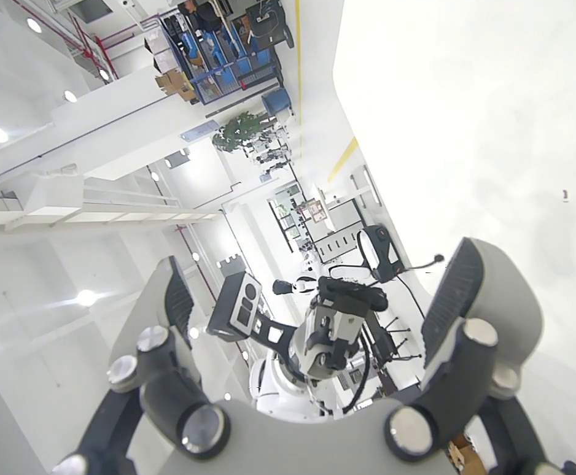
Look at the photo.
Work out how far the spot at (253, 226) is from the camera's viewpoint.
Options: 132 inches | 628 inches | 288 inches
288 inches
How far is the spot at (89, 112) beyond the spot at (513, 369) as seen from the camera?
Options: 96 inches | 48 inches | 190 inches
190 inches
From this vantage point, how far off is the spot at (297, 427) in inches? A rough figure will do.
2 inches
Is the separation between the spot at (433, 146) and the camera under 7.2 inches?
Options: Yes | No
No
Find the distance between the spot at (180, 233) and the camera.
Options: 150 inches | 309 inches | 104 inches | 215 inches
309 inches
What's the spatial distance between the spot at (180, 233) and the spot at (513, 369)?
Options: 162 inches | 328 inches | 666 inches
328 inches
